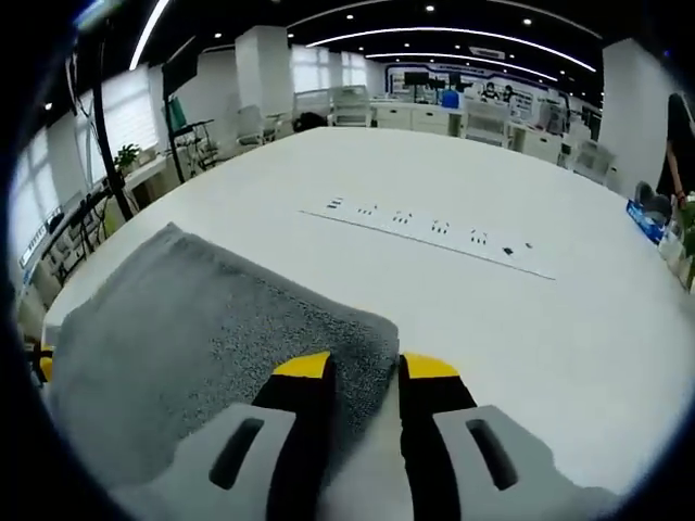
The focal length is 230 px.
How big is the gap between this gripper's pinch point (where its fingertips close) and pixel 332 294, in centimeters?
5.4

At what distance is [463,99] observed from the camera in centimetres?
220.4

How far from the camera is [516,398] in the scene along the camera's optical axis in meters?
0.09

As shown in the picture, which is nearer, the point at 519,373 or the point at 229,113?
the point at 519,373

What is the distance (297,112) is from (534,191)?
2.75 metres

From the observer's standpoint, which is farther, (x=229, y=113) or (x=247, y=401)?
(x=229, y=113)

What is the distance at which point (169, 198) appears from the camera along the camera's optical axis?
390 millimetres

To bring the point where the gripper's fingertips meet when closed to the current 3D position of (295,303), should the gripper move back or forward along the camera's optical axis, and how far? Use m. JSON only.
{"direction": "forward", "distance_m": 0.026}

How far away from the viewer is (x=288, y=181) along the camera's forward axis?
13.80 inches

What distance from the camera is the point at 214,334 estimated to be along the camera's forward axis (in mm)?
135

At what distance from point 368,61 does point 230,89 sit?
406.5 centimetres

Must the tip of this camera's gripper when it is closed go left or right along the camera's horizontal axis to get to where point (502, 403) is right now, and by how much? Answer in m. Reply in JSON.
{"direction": "right", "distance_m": 0.068}

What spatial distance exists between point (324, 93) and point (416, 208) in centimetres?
270.5

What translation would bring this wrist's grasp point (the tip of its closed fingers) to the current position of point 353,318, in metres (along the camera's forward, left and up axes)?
(0.013, 0.015, 0.015)

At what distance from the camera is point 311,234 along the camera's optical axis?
0.23 metres

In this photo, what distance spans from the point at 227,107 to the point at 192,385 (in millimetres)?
5041

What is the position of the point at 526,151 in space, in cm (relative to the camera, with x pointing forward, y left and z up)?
(165.7, -163.3, 100.4)

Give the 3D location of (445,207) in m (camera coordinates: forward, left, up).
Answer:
(0.258, -0.103, 0.055)

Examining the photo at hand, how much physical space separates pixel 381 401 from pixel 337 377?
0.088ft

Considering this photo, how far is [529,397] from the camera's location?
0.09 meters

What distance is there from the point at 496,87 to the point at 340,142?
231.35 inches

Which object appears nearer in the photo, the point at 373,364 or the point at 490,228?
the point at 373,364

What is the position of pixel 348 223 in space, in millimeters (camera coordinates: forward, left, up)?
(239, 12, 32)

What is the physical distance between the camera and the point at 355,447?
0.08m

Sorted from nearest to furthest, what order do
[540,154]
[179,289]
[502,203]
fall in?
[179,289]
[502,203]
[540,154]

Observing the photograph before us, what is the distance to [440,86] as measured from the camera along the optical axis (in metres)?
4.13

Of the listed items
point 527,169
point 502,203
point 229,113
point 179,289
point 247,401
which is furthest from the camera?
point 229,113
